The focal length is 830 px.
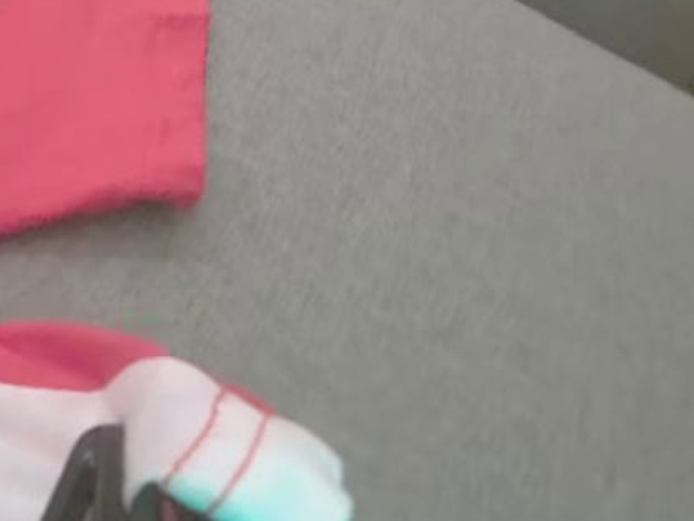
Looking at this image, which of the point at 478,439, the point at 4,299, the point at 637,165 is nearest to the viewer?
the point at 4,299

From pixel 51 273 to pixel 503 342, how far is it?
0.151 metres

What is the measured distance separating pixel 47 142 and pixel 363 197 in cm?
11.0

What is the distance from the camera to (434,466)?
0.849 ft

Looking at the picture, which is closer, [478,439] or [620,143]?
[478,439]

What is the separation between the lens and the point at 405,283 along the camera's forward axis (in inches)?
11.43

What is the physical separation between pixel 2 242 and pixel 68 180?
0.027 meters

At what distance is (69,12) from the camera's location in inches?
10.98

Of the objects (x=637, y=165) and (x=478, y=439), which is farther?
(x=637, y=165)

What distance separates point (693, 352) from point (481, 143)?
0.349 feet

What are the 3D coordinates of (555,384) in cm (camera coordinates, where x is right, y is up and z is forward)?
(6.6, -4.2, 29.7)

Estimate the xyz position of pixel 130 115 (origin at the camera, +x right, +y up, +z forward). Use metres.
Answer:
(-0.068, 0.047, 0.265)

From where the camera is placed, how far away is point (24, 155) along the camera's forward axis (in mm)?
243

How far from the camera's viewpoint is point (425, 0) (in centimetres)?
37.3

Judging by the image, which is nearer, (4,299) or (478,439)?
(4,299)

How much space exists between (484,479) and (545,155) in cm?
14.4

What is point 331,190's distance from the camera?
29.8 centimetres

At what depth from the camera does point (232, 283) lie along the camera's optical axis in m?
0.259

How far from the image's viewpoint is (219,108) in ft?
0.970

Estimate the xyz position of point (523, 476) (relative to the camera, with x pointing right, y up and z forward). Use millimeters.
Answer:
(53, -67, 272)

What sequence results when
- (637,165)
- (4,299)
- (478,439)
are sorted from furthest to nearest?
(637,165)
(478,439)
(4,299)

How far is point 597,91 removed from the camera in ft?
1.285

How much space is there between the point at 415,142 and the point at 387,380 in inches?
3.99
